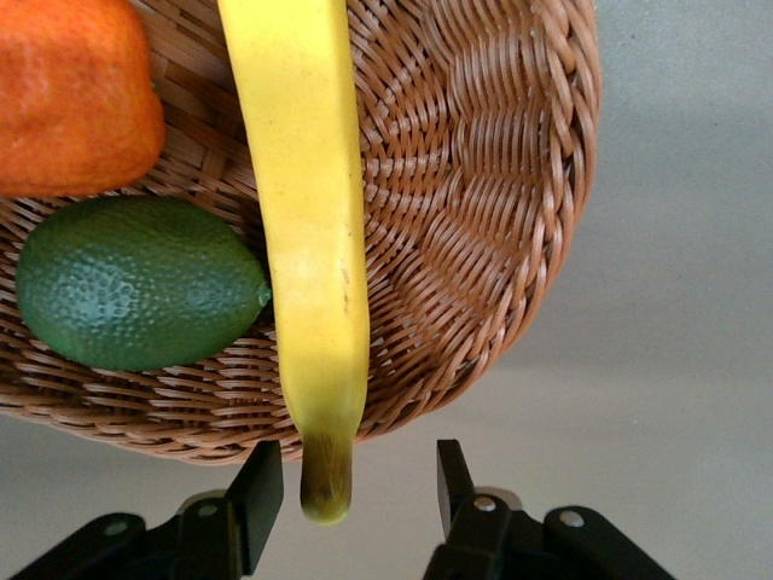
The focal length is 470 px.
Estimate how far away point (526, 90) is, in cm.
14.5
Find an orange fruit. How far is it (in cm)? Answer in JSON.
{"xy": [71, 96], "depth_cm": 12.4}
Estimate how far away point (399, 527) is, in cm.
31.9
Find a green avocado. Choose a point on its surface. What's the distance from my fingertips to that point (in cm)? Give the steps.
Where the fingertips would meet: at (358, 462), depth ≈ 16.4 cm
Green avocado: at (133, 284), depth ≈ 15.3 cm
Forward = object depth - fingertip depth = 15.3 - 16.4 = -1.1 cm
Right of the fingertips ≈ -7.3 cm
Down from the fingertips ≈ -6.2 cm
Distance = sqrt(forward^2 + right^2 + down^2) = sqrt((-1.1)^2 + (-7.3)^2 + (-6.2)^2) = 9.6 cm
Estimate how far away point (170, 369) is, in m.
0.199
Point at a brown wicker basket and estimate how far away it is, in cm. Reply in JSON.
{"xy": [483, 243], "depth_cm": 17.4}
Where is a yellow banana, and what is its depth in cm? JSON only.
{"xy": [309, 181], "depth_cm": 15.4}
